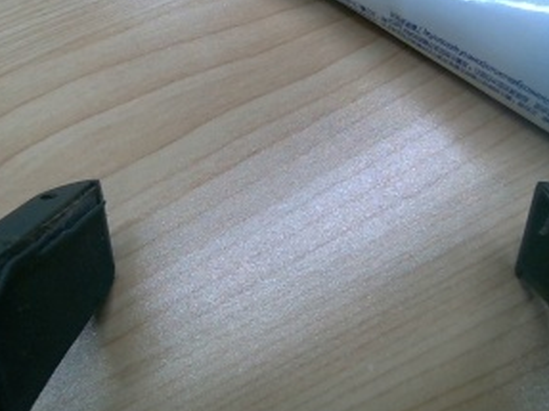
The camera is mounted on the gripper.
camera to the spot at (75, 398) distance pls 8.9 centimetres.
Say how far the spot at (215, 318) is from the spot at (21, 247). 4.5 centimetres.
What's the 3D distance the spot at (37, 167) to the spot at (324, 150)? 7.5 centimetres.
